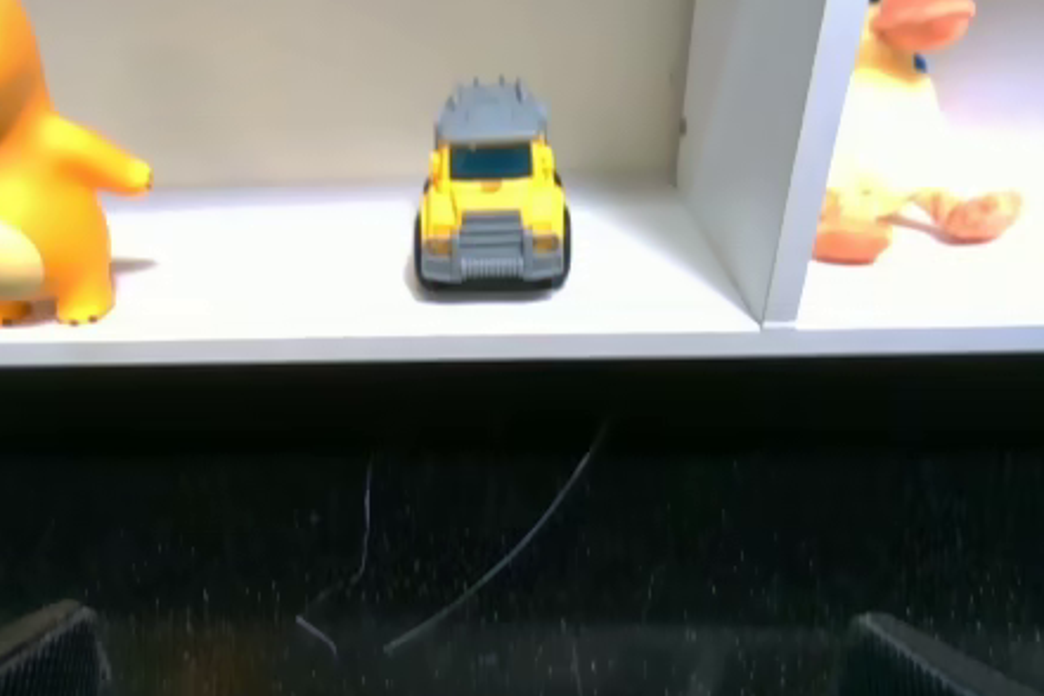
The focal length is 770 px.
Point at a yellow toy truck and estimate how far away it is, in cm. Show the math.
Location: (493, 218)
Endpoints: (427, 184), (559, 184)
Size in pixels = 559 - 427 = 132 px
Physical size ≈ 5.5 cm
Depth = focal length · physical size / size in pixels = 770 · 5.5 / 132 = 32.1 cm
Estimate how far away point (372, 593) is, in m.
0.314
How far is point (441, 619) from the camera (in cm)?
30.2
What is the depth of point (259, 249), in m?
0.392
